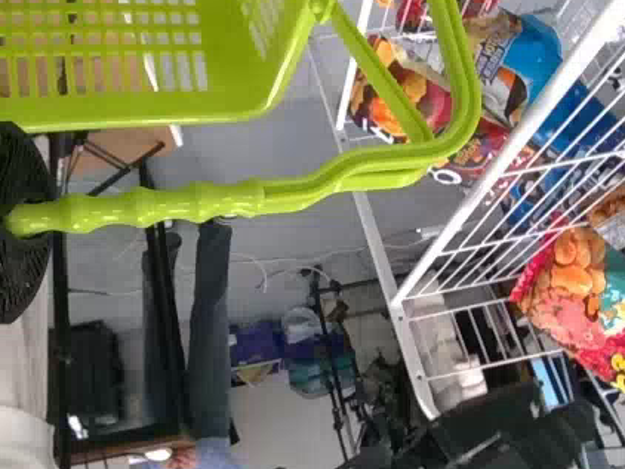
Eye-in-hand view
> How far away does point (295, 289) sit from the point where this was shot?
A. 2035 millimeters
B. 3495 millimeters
B. 3495 millimeters
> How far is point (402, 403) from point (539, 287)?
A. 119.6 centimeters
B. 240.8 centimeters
B. 240.8 centimeters
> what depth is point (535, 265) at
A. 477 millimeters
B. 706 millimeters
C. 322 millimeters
B. 706 millimeters
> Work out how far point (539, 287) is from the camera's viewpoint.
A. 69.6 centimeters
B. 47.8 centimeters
A. 69.6 centimeters
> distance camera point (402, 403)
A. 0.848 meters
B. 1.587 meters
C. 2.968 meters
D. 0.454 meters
C. 2.968 meters
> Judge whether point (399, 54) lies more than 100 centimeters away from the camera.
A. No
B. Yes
A. No
